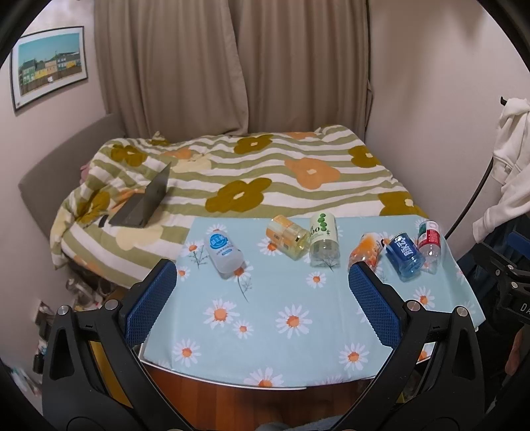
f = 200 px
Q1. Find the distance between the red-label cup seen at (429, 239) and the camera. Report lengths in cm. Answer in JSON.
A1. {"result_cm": 35.8}

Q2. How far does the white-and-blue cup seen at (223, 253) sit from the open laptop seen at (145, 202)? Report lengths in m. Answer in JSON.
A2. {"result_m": 0.552}

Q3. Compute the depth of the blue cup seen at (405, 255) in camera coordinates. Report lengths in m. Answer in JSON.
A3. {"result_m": 0.341}

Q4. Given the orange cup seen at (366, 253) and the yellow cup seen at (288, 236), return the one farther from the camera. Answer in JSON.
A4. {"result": "yellow cup"}

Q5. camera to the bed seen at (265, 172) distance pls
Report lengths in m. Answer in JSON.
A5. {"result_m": 1.000}

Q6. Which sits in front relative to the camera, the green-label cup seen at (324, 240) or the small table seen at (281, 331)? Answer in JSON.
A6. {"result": "small table"}

